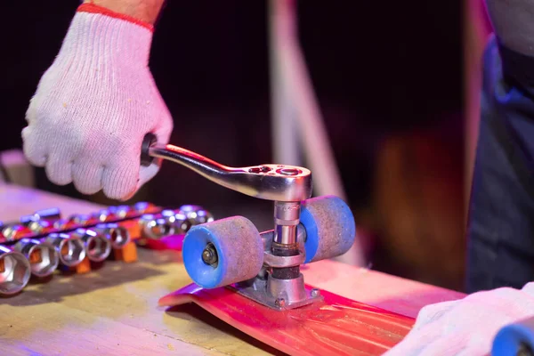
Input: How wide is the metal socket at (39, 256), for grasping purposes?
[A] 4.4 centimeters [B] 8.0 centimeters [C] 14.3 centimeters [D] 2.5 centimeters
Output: [D]
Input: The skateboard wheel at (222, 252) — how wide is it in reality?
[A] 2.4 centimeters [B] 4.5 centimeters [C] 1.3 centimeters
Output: [B]
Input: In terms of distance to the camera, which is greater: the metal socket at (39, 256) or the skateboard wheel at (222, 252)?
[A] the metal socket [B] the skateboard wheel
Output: [A]
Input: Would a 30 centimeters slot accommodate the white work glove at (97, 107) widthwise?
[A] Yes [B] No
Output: [A]
